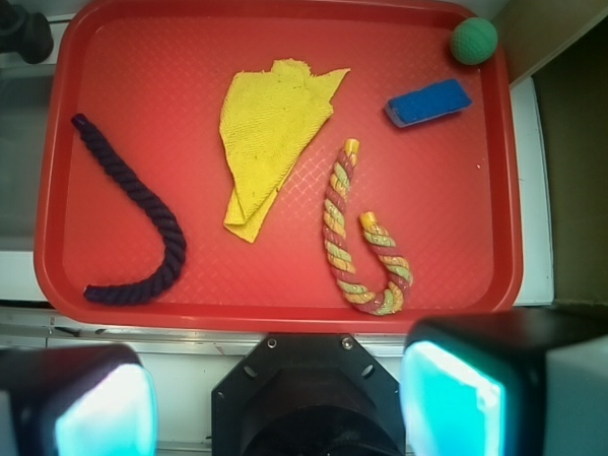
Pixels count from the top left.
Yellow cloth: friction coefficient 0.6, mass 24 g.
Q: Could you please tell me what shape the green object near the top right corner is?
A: It is round, like a ball.
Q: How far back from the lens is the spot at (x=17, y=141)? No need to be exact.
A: ~27 centimeters
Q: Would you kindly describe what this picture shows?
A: A red tray seen from above holds a dark twisted rope, a multicoloured twisted rope, a yellow cloth, a blue block and a green ball, with a gripper at the bottom edge.
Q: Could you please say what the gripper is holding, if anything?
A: The gripper isn't holding anything.
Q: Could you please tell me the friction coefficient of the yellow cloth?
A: The yellow cloth's friction coefficient is 0.6.
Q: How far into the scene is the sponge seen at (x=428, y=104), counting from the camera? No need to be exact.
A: ~29 centimeters
